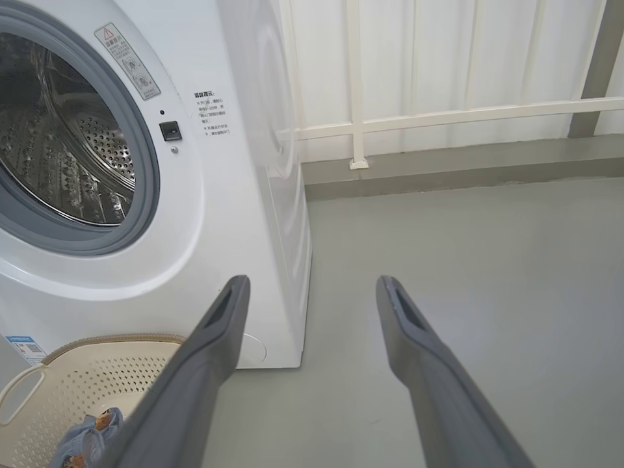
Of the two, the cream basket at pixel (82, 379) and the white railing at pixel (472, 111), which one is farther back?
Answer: Checking the cream basket at pixel (82, 379) against the white railing at pixel (472, 111), the farther from the camera turns out to be the white railing.
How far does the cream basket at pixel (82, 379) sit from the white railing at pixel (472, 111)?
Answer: The white railing at pixel (472, 111) and the cream basket at pixel (82, 379) sit about 126.3 centimetres from each other.
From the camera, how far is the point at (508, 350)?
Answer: The point at (508, 350) is at a depth of 57.4 centimetres.
